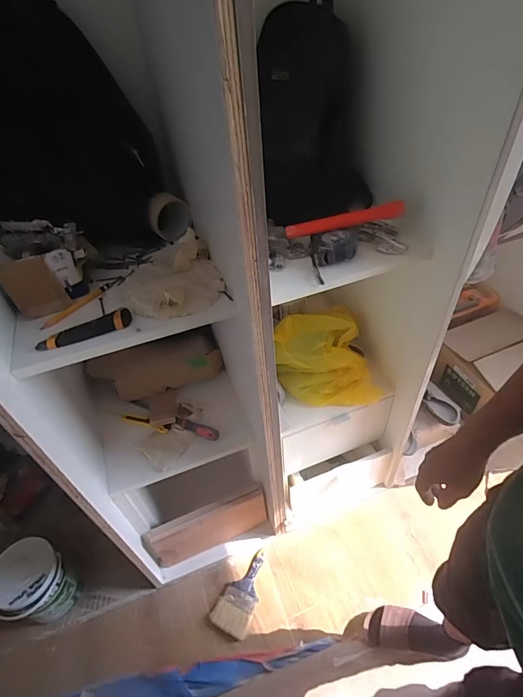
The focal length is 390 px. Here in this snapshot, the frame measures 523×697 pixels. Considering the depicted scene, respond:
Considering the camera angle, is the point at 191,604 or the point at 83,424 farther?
the point at 191,604

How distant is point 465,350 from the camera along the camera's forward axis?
1400 mm

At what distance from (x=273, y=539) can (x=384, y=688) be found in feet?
1.44

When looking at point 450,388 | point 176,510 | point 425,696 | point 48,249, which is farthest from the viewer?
point 450,388

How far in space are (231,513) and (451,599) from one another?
0.71 metres

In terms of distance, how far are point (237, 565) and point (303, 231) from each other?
1.00m

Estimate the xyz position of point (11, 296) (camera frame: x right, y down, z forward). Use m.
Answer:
(-0.416, -0.087, 0.649)

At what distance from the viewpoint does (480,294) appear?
1520 mm

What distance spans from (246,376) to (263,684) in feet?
2.51

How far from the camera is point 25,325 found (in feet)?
2.18

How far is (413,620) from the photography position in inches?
39.35

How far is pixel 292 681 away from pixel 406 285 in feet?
3.34

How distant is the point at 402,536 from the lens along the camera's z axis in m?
1.22

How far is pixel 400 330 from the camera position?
3.376 ft

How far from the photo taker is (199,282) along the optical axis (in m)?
0.70

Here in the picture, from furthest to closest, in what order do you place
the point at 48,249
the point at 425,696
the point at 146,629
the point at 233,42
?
the point at 146,629
the point at 425,696
the point at 48,249
the point at 233,42

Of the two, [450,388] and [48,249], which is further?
[450,388]

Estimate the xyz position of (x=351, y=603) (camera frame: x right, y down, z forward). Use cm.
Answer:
(25.4, 71.7, 109.9)

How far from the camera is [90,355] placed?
623 millimetres

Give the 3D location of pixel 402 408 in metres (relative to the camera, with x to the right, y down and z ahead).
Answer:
(0.407, 0.173, 1.124)

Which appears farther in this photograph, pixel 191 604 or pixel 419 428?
pixel 419 428

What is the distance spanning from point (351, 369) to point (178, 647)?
0.88 m

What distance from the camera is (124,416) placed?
1022 millimetres
